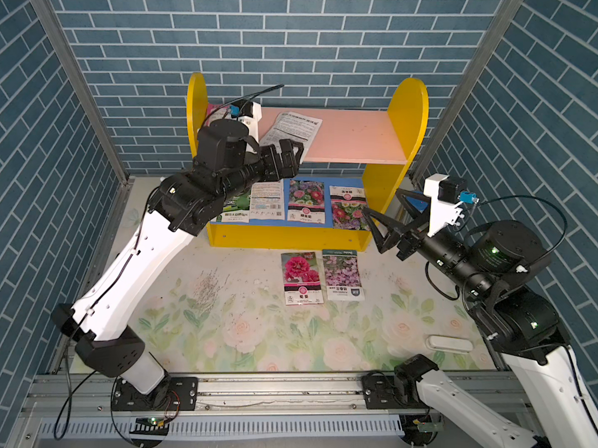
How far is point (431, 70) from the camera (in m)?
0.944
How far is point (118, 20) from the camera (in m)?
0.830
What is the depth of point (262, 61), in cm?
91.4
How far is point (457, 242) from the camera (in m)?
0.470
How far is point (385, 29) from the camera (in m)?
0.848
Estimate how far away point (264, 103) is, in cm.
102.1
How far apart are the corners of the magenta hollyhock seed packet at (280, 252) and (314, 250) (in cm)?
11.2
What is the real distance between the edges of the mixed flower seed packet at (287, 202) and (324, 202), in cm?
11.6
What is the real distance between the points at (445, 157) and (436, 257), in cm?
76.2
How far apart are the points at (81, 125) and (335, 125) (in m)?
0.799
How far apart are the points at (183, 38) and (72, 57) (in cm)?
33.1
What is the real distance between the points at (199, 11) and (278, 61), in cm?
25.4
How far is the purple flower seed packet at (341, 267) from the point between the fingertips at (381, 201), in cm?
45.3
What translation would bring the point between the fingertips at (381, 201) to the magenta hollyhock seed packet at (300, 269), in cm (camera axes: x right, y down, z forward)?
-9.2, 21.4, 41.1
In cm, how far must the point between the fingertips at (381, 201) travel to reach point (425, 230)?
10.4
